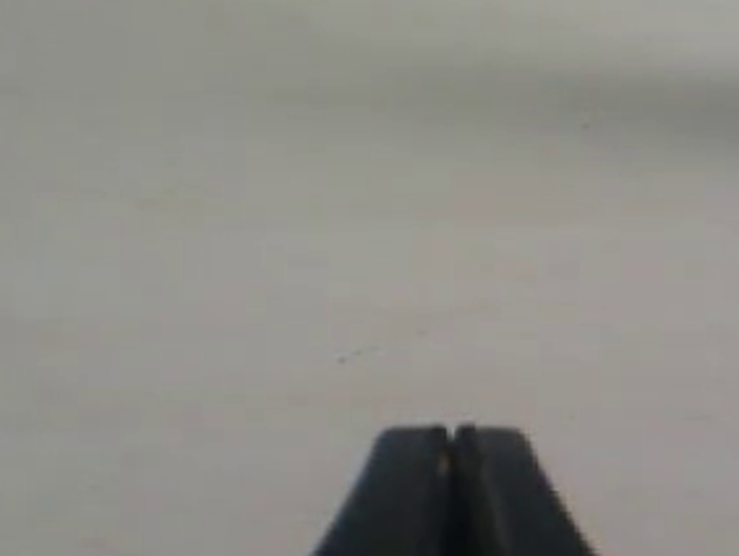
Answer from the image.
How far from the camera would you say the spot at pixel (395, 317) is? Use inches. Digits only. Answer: 15.7
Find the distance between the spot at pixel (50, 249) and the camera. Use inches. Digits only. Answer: 16.8
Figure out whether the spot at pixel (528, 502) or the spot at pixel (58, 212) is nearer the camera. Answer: spot at pixel (528, 502)
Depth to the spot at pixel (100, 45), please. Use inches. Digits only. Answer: 20.7
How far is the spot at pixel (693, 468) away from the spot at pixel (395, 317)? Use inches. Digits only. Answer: 4.0
